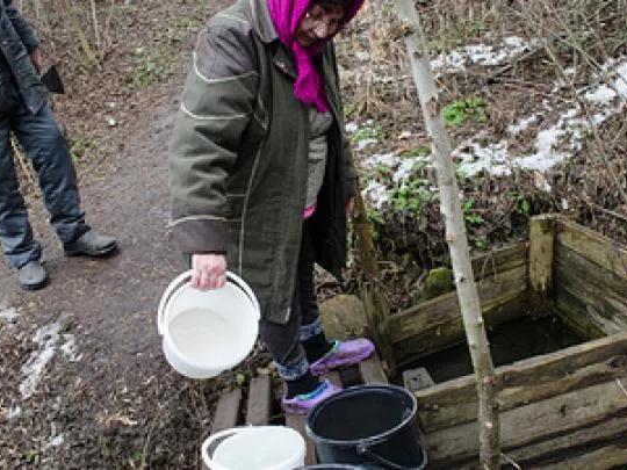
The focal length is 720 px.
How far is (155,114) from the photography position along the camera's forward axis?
7.46 meters

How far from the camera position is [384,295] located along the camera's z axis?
3.75 meters

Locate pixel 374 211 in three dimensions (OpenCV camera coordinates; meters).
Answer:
(0.37, -0.14, 4.35)

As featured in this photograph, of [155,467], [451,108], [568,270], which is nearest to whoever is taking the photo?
[155,467]

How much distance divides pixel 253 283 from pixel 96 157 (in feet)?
15.5

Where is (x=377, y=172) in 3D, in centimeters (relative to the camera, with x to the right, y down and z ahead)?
(42, -41, 469)

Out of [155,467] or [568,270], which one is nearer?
[155,467]

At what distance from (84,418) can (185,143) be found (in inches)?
72.5

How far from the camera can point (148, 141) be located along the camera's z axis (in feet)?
22.7

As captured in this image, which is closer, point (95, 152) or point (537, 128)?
point (537, 128)

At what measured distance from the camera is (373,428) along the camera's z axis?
2723 millimetres

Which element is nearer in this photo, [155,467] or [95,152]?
[155,467]

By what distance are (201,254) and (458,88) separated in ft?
12.1

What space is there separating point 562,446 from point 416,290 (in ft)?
4.26

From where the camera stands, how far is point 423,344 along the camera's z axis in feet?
13.1

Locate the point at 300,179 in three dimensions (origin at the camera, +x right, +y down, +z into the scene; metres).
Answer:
(-0.05, -0.20, 2.54)

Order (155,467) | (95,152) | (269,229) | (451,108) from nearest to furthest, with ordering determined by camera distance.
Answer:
1. (269,229)
2. (155,467)
3. (451,108)
4. (95,152)

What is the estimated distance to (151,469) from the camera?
3335 mm

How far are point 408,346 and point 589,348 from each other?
1.15 meters

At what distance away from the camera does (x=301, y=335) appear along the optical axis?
321cm

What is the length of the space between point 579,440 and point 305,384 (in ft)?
4.10

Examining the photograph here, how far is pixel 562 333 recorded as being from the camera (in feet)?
14.0

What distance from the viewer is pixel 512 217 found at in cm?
425
